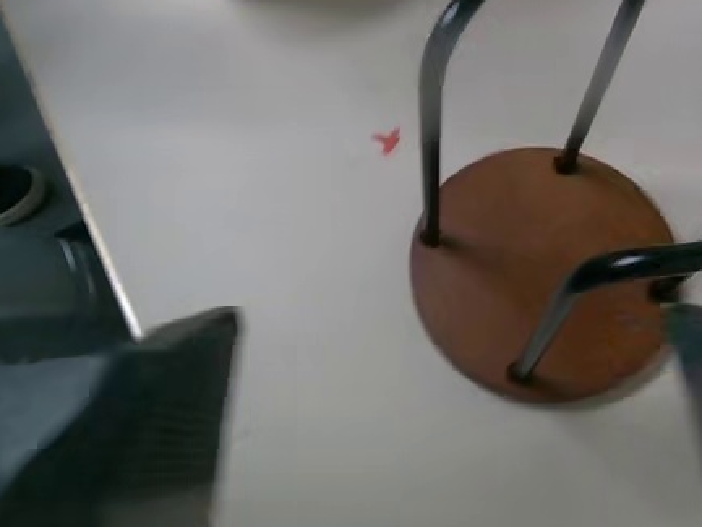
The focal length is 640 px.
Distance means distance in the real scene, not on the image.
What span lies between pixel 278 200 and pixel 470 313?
0.095 meters

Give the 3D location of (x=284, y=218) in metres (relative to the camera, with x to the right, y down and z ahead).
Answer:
(-0.027, -0.019, 0.273)

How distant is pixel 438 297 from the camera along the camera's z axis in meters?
0.249

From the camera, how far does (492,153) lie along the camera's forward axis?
271mm

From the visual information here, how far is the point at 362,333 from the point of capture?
252 mm

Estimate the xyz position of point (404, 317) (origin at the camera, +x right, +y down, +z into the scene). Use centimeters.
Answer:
(2.2, 2.1, 25.2)

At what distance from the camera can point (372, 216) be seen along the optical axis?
26.9 cm

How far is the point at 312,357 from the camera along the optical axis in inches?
9.88

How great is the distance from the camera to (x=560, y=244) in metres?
0.249

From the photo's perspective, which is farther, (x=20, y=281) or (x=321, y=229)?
(x=20, y=281)

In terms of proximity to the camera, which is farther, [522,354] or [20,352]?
[20,352]

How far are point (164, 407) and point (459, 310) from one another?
0.182m

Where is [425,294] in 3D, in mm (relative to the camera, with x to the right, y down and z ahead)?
(30, 12, 250)

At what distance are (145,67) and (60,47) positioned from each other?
4.5cm

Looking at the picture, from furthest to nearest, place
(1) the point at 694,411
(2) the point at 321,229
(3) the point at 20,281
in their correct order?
1. (3) the point at 20,281
2. (2) the point at 321,229
3. (1) the point at 694,411

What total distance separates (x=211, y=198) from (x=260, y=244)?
31 millimetres

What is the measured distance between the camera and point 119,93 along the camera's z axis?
30.4 cm

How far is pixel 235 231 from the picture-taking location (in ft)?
0.898

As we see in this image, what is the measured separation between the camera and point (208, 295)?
265 millimetres

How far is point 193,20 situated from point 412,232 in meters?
0.155

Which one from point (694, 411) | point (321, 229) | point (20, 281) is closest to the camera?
point (694, 411)

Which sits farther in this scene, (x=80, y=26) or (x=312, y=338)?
(x=80, y=26)

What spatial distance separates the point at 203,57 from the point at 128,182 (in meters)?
0.070
